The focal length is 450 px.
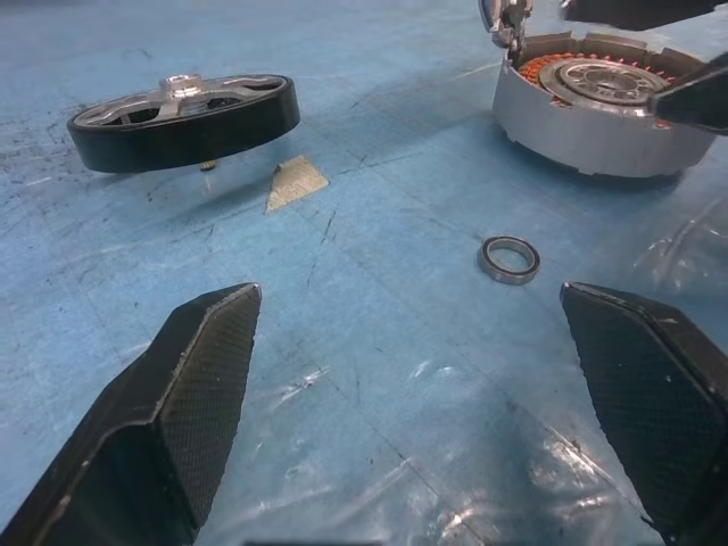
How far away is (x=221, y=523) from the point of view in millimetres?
94

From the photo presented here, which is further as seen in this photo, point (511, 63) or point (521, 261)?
point (511, 63)

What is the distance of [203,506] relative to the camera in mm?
70

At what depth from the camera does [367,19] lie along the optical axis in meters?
0.323

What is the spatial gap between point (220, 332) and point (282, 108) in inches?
4.24

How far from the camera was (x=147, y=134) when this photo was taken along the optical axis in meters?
0.140

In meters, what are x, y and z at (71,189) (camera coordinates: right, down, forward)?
(-0.115, -0.034, 0.176)

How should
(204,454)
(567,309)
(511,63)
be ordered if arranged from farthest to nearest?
(511,63), (567,309), (204,454)

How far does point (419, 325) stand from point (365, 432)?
37 millimetres

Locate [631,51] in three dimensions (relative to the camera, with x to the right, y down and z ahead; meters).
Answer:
(0.129, -0.108, 0.212)

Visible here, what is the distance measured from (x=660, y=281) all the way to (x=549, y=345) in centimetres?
5.3

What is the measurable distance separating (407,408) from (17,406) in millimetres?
98

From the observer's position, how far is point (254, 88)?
18.5cm

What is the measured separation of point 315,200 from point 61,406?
4.14 inches

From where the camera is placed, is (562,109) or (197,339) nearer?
(197,339)

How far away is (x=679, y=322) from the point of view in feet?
0.232

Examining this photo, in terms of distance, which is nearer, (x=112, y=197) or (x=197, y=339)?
(x=197, y=339)

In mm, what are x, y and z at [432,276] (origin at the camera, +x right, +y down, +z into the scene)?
(23, 0, 147)

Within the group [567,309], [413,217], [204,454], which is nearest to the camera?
[204,454]

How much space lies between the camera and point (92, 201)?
171 millimetres

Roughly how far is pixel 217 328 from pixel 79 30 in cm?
31.8

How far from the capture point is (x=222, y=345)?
0.081 meters

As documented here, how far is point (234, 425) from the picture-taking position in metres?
0.087
